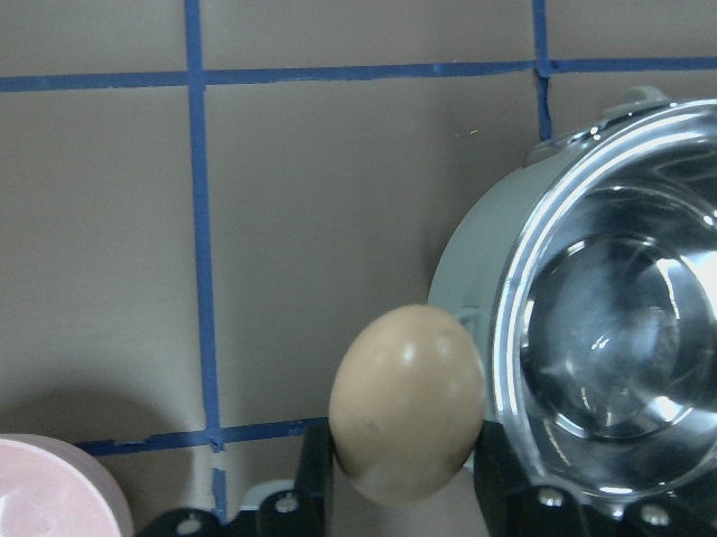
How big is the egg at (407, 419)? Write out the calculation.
Real span ≈ 5.4 cm
Edges: (407, 305), (407, 502)
Span in the image = 502 - 305 = 197 px
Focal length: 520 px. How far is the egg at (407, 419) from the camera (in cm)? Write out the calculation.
Distance from the camera = focal length * real span / span in the image = 520 * 5.4 / 197 = 14.3 cm
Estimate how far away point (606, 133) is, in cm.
24.3
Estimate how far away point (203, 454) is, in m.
0.34
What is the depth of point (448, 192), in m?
0.36
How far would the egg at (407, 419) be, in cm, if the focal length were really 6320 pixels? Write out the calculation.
Distance from the camera = focal length * real span / span in the image = 6320 * 5.4 / 197 = 173.2 cm
